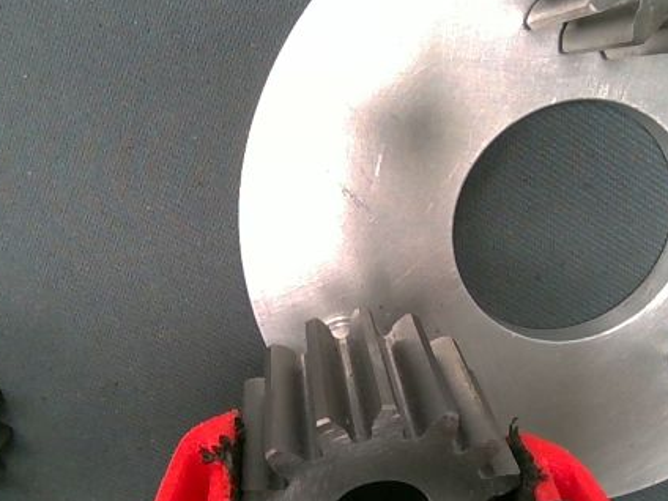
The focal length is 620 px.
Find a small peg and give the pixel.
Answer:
[339,330]

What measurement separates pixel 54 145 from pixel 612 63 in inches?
4.46

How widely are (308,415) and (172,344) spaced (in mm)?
60

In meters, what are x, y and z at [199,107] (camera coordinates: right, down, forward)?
(-0.028, -0.029, 0.127)

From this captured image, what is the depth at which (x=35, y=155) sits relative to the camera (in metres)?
0.127

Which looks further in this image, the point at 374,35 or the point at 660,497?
the point at 660,497

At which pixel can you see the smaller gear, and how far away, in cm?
[375, 487], 9.1 cm

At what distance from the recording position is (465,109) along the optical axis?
125 mm

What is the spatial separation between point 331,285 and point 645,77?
2.95 inches

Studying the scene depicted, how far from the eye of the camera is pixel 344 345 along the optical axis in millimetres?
100

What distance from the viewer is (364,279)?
0.131 m

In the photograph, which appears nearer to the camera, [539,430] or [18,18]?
[18,18]

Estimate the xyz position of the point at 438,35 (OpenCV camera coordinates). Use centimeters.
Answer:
(2.0, -4.1, 12.0)

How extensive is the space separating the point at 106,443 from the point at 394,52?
11.0cm

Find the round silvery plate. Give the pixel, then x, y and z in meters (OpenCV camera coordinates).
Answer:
(366,194), at (0.006, -0.011, 0.127)

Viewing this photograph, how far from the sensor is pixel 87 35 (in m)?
0.122

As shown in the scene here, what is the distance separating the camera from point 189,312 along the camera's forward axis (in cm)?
13.7

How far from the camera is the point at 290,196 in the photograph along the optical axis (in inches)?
4.97

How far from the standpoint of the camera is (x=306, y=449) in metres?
0.082
